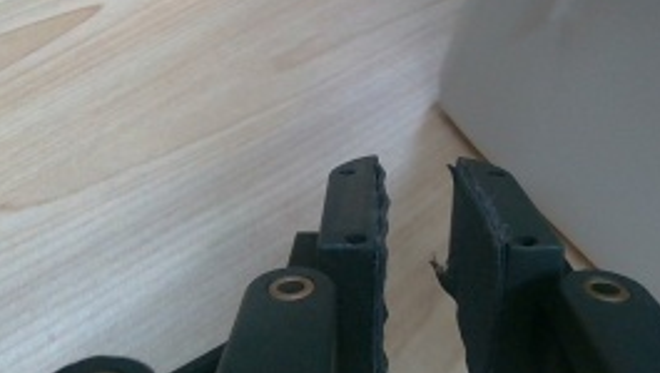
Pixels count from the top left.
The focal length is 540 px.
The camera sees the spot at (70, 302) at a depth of 146 mm.
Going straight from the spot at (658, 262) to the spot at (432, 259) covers 59 mm.
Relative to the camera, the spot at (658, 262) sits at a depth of 131 mm.
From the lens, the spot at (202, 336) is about 144 mm away.
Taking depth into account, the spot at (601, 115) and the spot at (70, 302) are 142 mm apart.
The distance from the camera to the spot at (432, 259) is 157 mm.
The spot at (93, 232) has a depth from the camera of 155 mm.
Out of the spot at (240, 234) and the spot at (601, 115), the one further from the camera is the spot at (240, 234).
